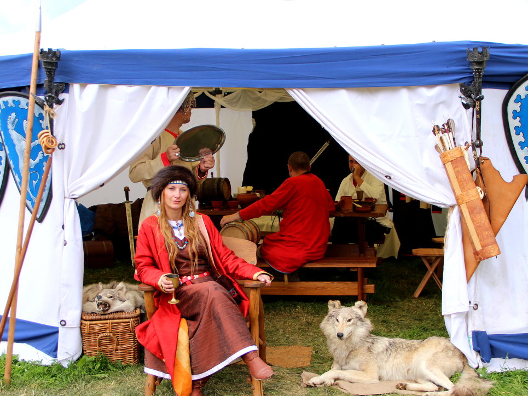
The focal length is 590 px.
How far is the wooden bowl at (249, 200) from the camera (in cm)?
613.7
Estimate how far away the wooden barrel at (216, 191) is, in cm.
626.6
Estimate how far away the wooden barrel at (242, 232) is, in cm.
514.5
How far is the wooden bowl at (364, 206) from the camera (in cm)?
609.0
